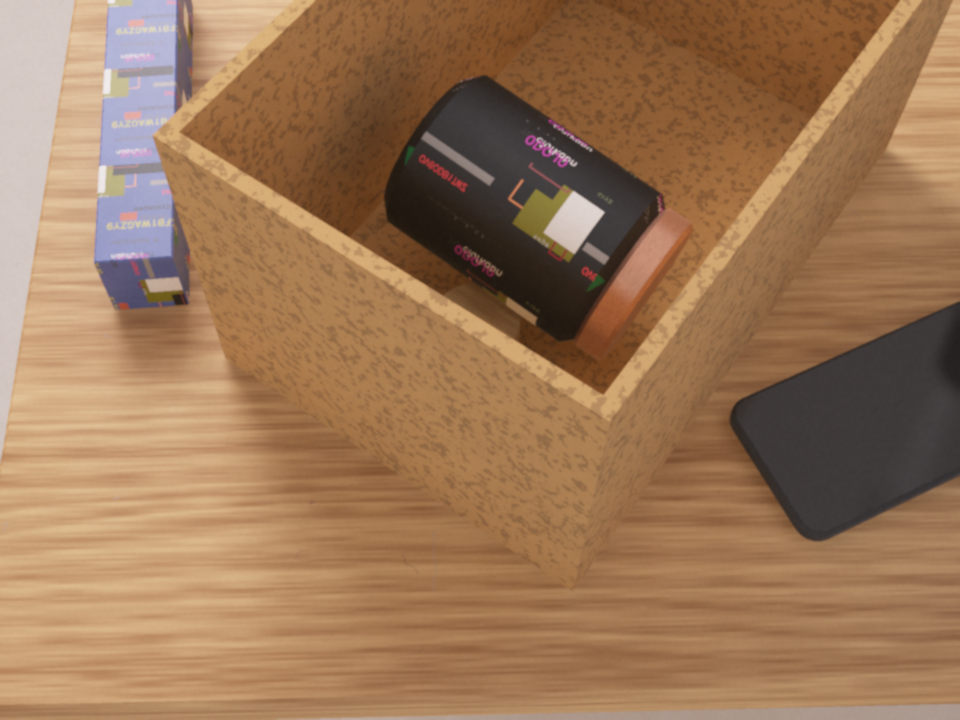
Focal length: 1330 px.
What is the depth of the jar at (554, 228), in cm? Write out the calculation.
True size: about 12.2 cm
Edges: (413, 132), (650, 295)
Size in the image = sqrt((650 - 413)^2 + (295 - 132)^2) = 288 px
Depth = focal length * true size / size in the image = 1330 * 12.2 / 288 = 56.3 cm
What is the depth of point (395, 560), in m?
0.590
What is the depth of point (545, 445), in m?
0.482
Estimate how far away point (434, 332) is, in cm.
46.7
